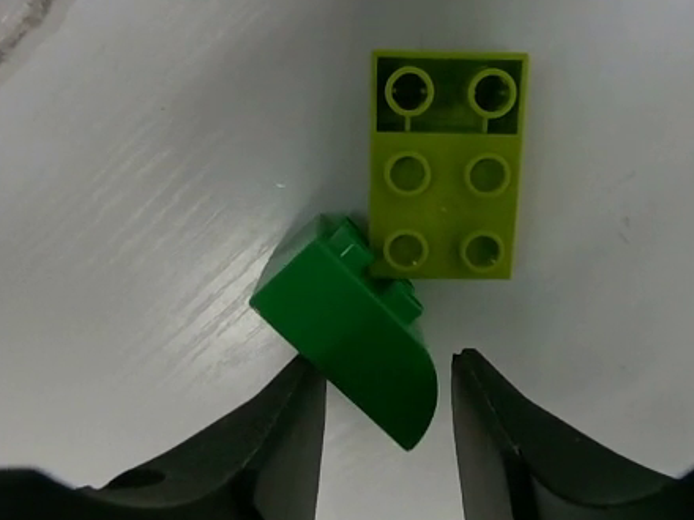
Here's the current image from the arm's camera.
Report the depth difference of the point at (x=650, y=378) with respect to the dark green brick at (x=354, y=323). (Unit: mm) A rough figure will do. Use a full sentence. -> Relative to the camera, the point at (x=650, y=378) is deeper than the dark green brick at (x=354, y=323) by 29 millimeters.
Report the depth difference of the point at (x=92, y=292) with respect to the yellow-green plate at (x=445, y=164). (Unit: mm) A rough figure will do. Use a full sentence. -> Relative to the camera, the point at (x=92, y=292) is deeper than the yellow-green plate at (x=445, y=164) by 34 millimeters.
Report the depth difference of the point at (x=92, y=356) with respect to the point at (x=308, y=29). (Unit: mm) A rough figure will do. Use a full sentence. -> Relative to the camera, the point at (x=92, y=356) is deeper than the point at (x=308, y=29) by 27 millimeters.
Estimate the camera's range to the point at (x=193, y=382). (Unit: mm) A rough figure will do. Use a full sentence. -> Relative to the camera, the point at (x=193, y=382) sits at a depth of 163 millimeters.
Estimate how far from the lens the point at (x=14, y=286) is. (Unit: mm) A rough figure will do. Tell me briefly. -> The point at (x=14, y=286) sits 158 millimeters from the camera.
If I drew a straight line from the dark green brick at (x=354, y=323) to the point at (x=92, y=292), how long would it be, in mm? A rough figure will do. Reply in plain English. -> Straight-line distance, the dark green brick at (x=354, y=323) to the point at (x=92, y=292): 72 millimeters.
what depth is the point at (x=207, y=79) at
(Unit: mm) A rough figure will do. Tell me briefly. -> The depth of the point at (x=207, y=79) is 140 millimeters.
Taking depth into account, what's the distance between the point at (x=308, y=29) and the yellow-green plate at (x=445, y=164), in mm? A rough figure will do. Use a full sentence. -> Measured in 3D, the distance from the point at (x=308, y=29) to the yellow-green plate at (x=445, y=164) is 43 millimeters.
